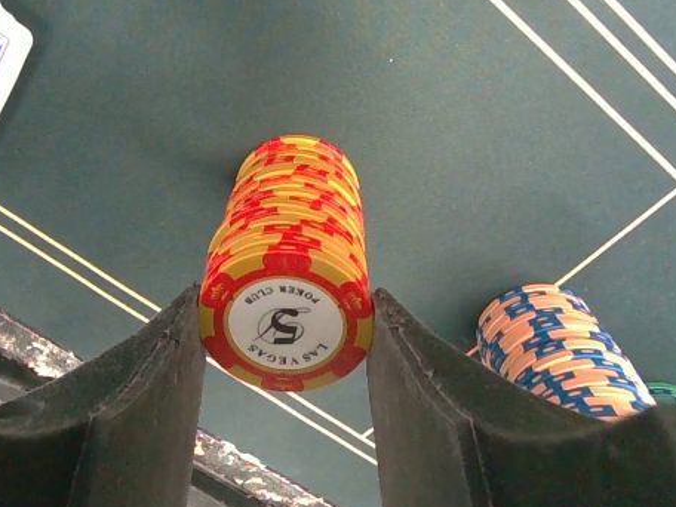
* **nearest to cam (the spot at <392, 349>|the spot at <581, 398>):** the spot at <392, 349>
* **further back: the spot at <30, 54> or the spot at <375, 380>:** the spot at <30, 54>
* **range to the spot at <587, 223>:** 19.4 cm
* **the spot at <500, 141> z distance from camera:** 17.9 cm
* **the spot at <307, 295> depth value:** 12.6 cm
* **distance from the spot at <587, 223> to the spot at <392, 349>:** 11.0 cm
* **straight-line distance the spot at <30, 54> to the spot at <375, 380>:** 13.6 cm
